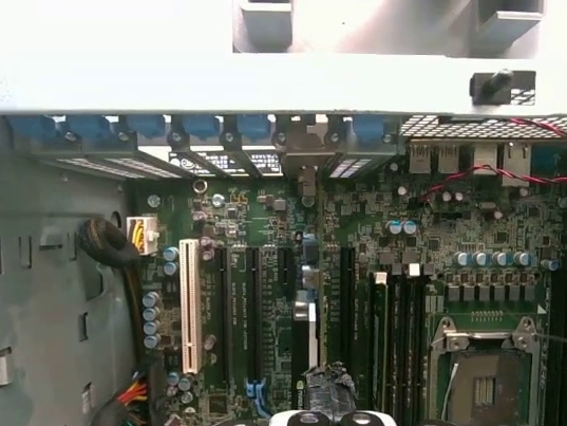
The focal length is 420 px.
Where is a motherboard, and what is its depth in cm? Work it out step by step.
Pixel: (277, 277)
Endpoints: (143, 288), (552, 301)
Size in the image = √((552 − 143)² + (301 − 288)²) = 409 px
Real size ≈ 27.6 cm
Distance from the camera = focal length × real size ÷ size in the image = 420 × 27.6 ÷ 409 = 28.3 cm
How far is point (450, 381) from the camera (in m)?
0.282
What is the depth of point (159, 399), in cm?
26.5
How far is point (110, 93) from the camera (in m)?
0.120
